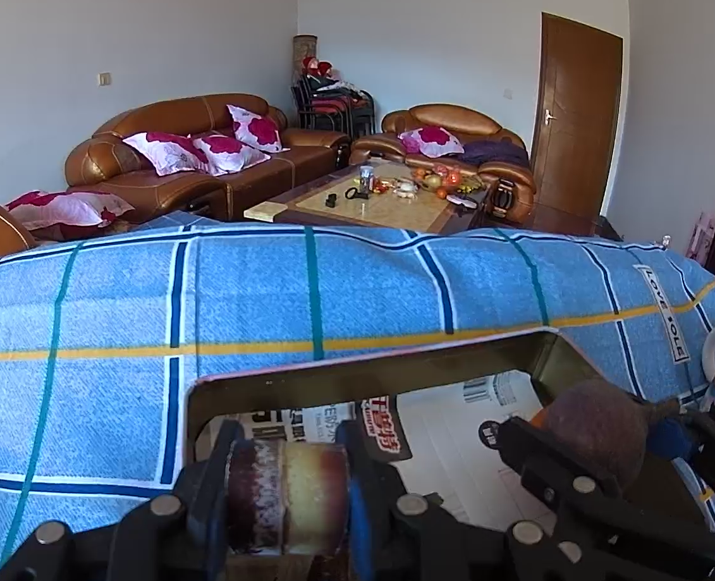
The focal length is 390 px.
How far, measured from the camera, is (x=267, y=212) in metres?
1.401

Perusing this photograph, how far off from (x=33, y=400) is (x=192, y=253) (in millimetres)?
131

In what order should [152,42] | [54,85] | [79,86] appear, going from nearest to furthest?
[54,85] < [79,86] < [152,42]

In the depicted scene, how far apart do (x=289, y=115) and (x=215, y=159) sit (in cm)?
202.3

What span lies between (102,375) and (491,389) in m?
0.222

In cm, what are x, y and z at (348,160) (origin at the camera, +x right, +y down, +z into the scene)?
(-5.4, -115.8, 331.4)

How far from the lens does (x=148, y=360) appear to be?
185 millimetres

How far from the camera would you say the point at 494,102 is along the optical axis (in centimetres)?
351.9

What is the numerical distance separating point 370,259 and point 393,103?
4.136 metres

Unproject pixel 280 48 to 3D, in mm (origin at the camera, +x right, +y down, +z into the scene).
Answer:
(-689, -2623, 3510)

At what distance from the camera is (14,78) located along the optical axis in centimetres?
126.1

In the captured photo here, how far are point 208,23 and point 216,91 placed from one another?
25.76 inches

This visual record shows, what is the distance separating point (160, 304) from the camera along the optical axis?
19.9 cm

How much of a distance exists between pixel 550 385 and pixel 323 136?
10.980 ft

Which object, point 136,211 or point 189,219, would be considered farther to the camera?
point 136,211

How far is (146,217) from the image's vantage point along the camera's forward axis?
1543 millimetres

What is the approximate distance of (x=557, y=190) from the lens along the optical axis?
3730 mm

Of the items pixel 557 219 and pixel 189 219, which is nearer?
pixel 189 219

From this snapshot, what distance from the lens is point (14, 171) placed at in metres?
1.452

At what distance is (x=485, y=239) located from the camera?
275mm

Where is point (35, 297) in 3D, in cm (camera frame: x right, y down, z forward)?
(-20.1, -0.2, 18.2)

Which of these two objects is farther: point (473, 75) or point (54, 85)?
point (473, 75)

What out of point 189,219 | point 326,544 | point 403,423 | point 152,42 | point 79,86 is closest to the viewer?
point 326,544
